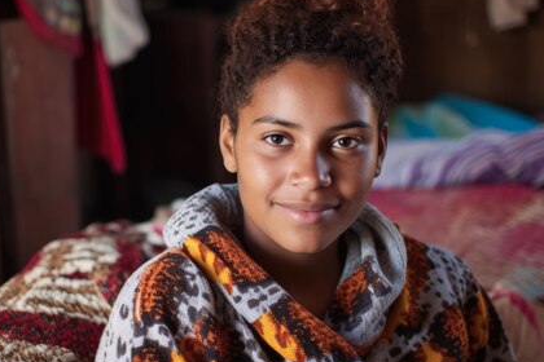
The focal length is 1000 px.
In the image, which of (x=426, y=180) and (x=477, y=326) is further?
(x=426, y=180)

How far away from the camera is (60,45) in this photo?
3.06 m

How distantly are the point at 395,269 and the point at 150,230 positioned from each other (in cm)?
77

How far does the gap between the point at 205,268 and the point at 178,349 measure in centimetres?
14

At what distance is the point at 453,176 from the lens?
3.24 m

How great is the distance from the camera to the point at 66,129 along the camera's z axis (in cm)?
314

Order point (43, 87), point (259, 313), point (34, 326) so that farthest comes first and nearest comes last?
point (43, 87)
point (34, 326)
point (259, 313)

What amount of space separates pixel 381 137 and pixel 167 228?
34 centimetres

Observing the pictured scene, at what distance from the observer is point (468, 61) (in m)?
4.72

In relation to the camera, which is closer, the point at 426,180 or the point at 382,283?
the point at 382,283

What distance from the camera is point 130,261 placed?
6.01 feet

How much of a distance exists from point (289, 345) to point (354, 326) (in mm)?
149

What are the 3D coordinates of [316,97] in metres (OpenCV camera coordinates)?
(0.06, -0.11, 1.35)

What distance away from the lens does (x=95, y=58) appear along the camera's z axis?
11.0 ft

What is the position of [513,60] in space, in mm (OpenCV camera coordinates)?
(1086, -544, 4538)

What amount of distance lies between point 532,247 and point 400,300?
1180 mm

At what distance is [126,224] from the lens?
2.21 meters

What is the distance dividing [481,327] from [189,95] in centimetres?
305

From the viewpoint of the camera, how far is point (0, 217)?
2.92 m

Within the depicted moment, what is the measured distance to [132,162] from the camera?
4.73 meters

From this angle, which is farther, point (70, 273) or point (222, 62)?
point (70, 273)

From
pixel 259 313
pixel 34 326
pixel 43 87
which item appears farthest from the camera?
pixel 43 87

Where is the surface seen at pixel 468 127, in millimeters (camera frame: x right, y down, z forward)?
(809, -221, 4146)
